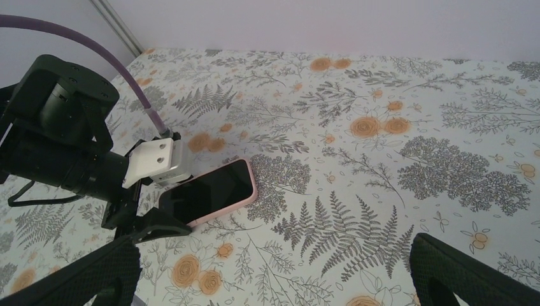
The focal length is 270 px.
**Hey, is the pink phone case at (242,203) within 20 inches of your fingertips right now? Answer yes or no.**
yes

